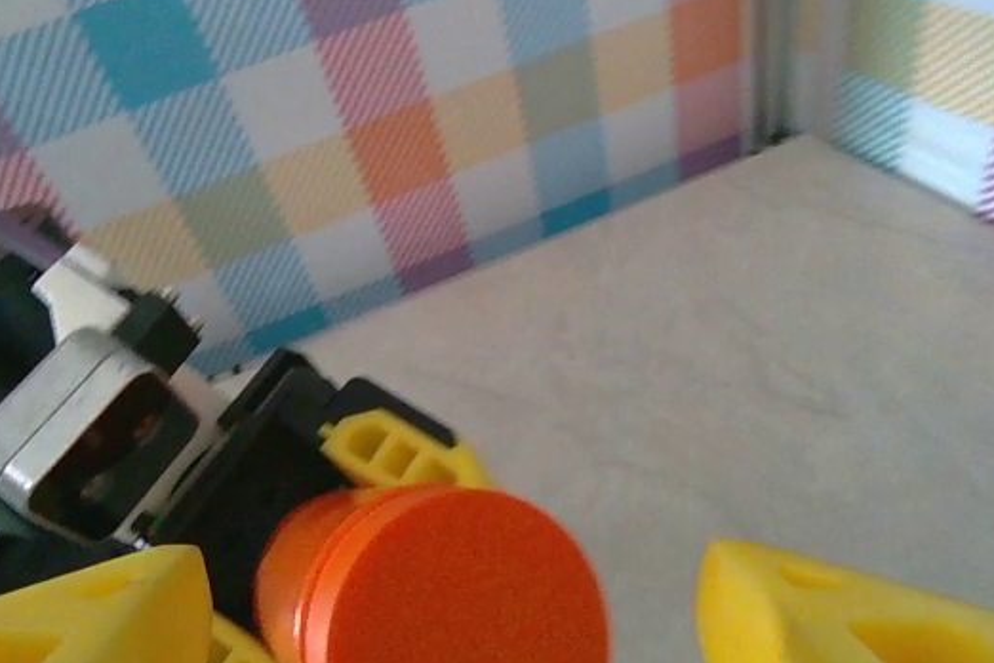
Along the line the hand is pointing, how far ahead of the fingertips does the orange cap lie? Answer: Approx. 1.4 centimetres
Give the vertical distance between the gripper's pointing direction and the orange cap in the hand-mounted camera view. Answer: Down: 2.7 centimetres
